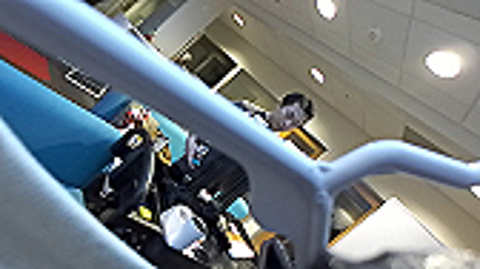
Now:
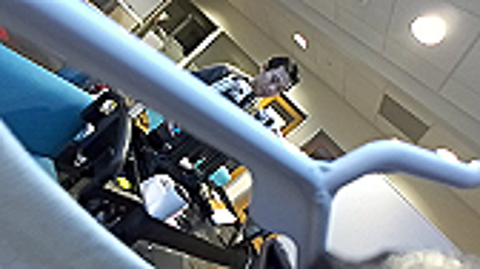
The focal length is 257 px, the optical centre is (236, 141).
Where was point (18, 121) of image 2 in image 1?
[56, 152]
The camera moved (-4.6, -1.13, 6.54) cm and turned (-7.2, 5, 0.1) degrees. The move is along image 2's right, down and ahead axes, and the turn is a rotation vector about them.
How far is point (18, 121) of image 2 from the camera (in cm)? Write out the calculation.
Same point in image 1: (56, 152)
Lens distortion: small
Without the rotation = (56, 152) rotated by (7.2, -5, -0.1) degrees = (20, 120)
Parallax in x = 20 - 18 = 2 px, too small to triangulate
Depth by eye ≈ 86.6 cm
